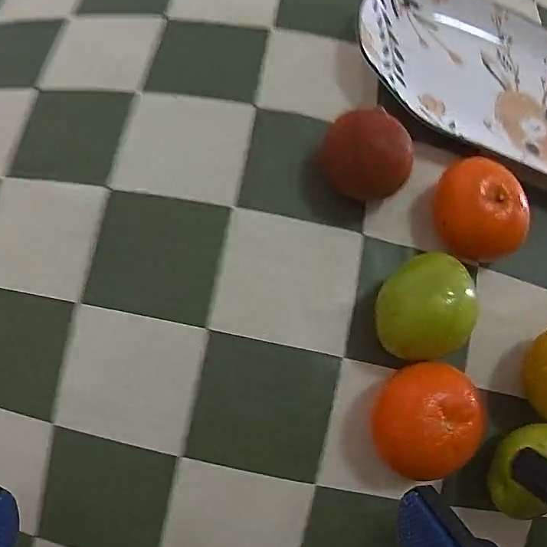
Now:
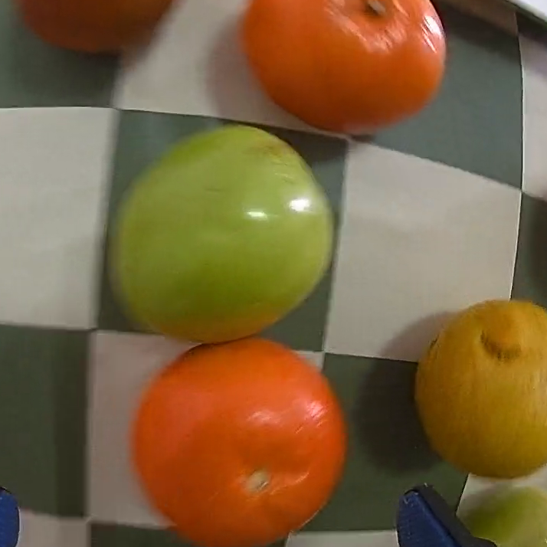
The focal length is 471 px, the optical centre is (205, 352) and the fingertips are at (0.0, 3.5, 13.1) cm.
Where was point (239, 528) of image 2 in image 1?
[437, 456]
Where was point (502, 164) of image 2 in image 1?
out of view
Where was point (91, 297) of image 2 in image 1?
[345, 339]
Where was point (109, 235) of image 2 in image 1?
[356, 305]
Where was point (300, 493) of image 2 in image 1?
[468, 435]
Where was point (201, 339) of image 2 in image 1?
[417, 355]
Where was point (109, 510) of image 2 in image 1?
[329, 478]
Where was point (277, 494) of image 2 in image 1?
[458, 434]
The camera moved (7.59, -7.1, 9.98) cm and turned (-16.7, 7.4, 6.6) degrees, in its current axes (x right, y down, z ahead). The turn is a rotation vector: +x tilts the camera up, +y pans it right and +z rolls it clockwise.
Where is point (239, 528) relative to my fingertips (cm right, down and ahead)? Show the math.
Same point in image 1: (437, 456)
Lens distortion: large, but it mostly cancels out here
Corrected for the turn = (437, 456) rotated by (16.7, -7.4, -6.6) degrees = (365, 293)
Shift in y = 293 - 528 = -235 px
Pixels from centre = 293 - 352 = -59 px
Depth = (focal length * move down - pixels from centre * move ahead) / shift = (471 * (-7.1) - (-59) * 9.98) / (-235) = (-3344.1 - (-588.82)) / (-235) = -2755.28 / (-235) = 11.7 cm
Right of the camera ≈ 0.9 cm
Down from the camera ≈ 4.6 cm
From the fingertips = (right, down, depth) - fingertips = (0.9, 4.6, 11.7) - (0.0, 3.5, 13.1) = (0.9, 1.1, -1.4) cm
Would closing now pinch that exact spot? yes
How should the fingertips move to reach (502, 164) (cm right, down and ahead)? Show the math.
Same point in image 1: out of view, so can't triangulate
Estimated depth ≈ 14.5 cm
Right of the camera ≈ 11.5 cm
Down from the camera ≈ -7.3 cm
From the fingertips = (right, down, depth) - fingertips = (11.5, -7.3, 14.5) - (0.0, 3.5, 13.1) = (11.5, -10.8, 1.4) cm
Would closing now pinch that exact spot? no
